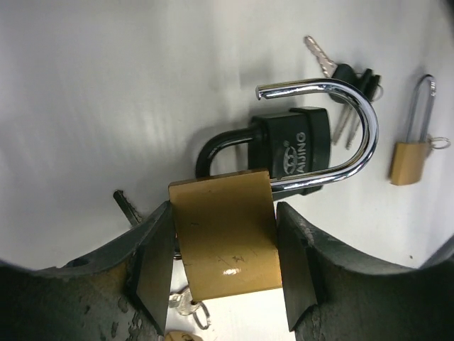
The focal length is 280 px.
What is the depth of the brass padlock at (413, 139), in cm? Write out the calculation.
Physical size ~ 12.7 cm
Opposite edges: (401, 185), (432, 76)
Size in the image = sqrt((432 - 401)**2 + (185 - 76)**2) = 113 px
Distance from the camera = focal length * physical size / size in the image = 280 * 12.7 / 113 = 31.5 cm
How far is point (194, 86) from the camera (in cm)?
14.4
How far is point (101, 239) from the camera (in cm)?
13.6
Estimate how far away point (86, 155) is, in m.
0.123
